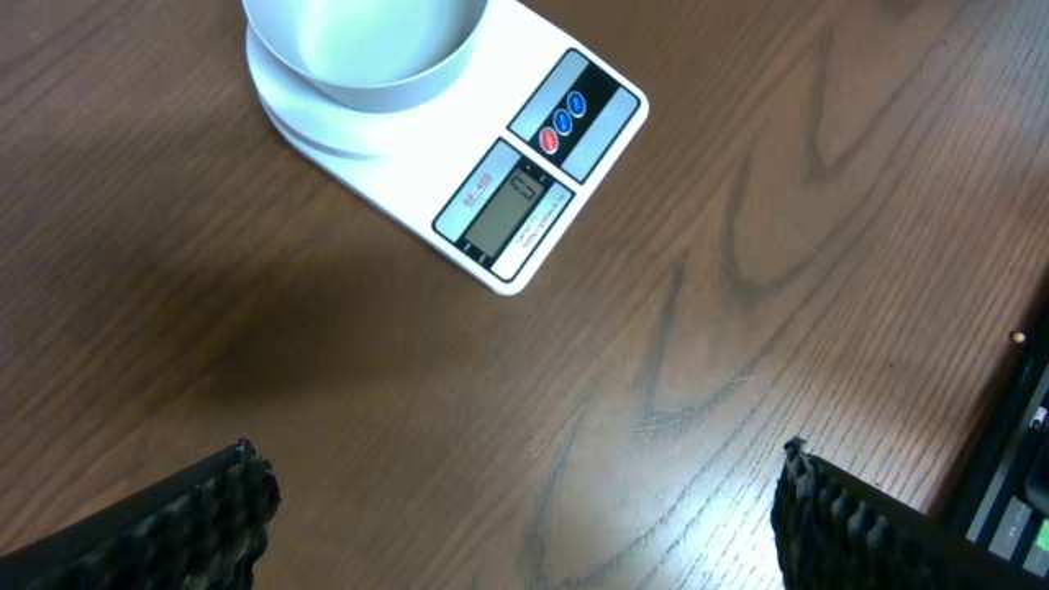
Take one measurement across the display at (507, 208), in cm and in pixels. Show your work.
Real size ≈ 5.1 cm
Edge pixels: (479, 247), (531, 177)
Apparent size = √((531 - 479)² + (247 - 177)²) = 87 px
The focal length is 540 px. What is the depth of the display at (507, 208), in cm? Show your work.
Distance from the camera = focal length · real size / apparent size = 540 · 5.1 / 87 = 31.7 cm
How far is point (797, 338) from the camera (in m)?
0.317
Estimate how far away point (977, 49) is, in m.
0.361
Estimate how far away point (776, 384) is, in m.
0.312
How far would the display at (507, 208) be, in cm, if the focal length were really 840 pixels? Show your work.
Distance from the camera = focal length · real size / apparent size = 840 · 5.1 / 87 = 49.2 cm
